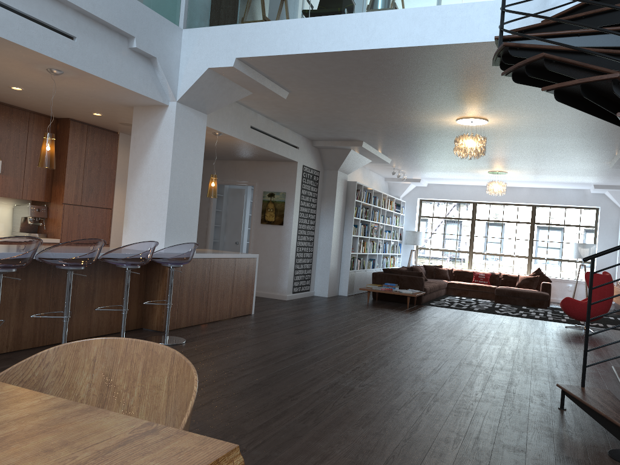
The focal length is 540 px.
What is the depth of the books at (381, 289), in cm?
1041.7
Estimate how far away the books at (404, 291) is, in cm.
1025.0
